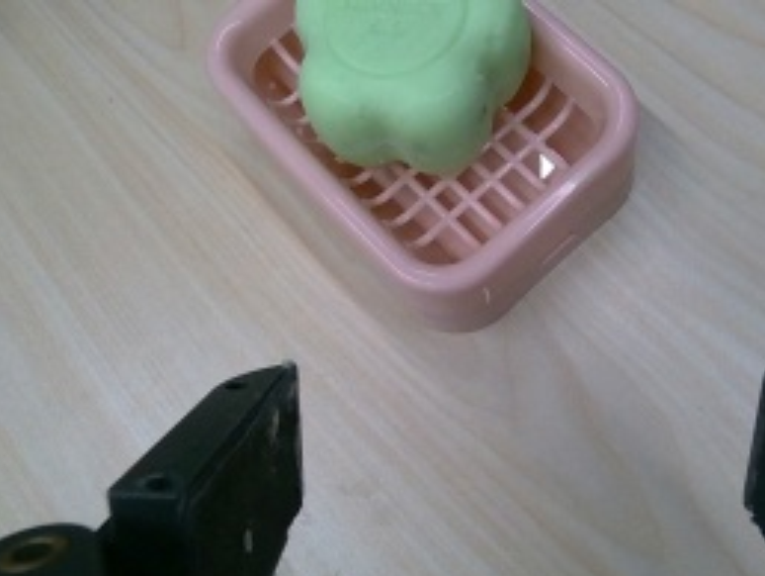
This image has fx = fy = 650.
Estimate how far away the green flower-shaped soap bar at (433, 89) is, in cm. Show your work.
True size ≈ 6.0 cm
Edge pixels: (297, 89), (517, 89)
Size in pixels = 517 - 297 = 220 px
Depth = focal length × true size / size in pixels = 650 × 6.0 / 220 = 17.7 cm
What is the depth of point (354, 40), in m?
0.167
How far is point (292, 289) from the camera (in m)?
0.210
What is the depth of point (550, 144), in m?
0.192
